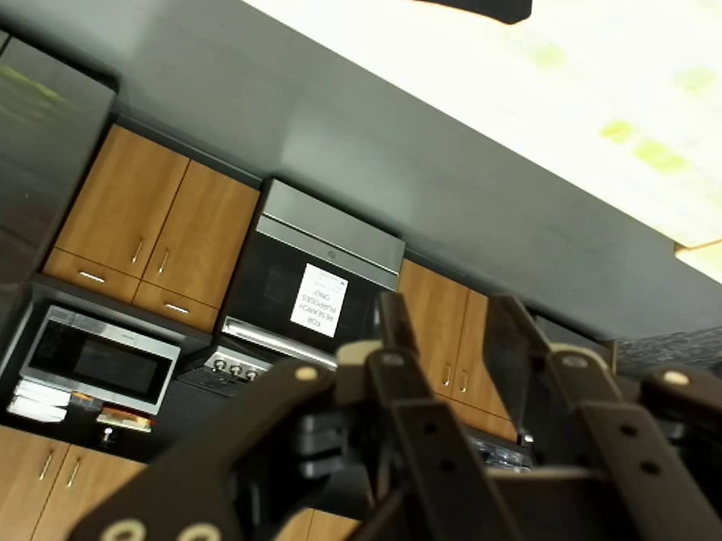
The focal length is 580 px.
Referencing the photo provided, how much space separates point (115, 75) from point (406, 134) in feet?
3.931

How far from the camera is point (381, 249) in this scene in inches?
117.17

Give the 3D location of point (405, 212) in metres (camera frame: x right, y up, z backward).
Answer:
(0.213, 0.281, -2.820)

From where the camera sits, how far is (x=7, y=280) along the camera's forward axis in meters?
1.969

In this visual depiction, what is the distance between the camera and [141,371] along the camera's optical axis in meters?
2.494

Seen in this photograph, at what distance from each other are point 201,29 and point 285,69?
0.311 meters

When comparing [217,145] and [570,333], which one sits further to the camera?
[570,333]

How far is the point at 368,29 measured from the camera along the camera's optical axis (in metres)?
0.472

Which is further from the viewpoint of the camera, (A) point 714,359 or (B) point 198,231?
(A) point 714,359

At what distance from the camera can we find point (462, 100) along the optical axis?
52.6 cm

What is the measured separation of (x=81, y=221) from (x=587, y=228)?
7.056 ft

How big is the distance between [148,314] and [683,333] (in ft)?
9.749

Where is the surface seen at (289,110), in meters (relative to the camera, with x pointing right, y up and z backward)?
(-0.286, 0.633, -2.292)

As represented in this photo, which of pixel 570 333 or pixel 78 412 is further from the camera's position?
pixel 570 333

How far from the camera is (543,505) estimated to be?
3.46 inches

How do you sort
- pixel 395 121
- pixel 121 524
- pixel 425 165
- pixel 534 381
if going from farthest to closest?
pixel 425 165, pixel 395 121, pixel 534 381, pixel 121 524

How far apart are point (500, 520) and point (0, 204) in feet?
7.648

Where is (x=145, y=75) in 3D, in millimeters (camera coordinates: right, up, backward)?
(-856, 775, -2283)

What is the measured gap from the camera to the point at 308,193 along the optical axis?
2.867 metres

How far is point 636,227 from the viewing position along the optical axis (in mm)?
2488

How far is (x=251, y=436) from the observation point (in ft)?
0.320

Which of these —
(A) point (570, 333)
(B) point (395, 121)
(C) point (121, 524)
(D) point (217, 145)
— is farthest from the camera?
(A) point (570, 333)

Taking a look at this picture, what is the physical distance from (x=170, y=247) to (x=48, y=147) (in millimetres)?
607
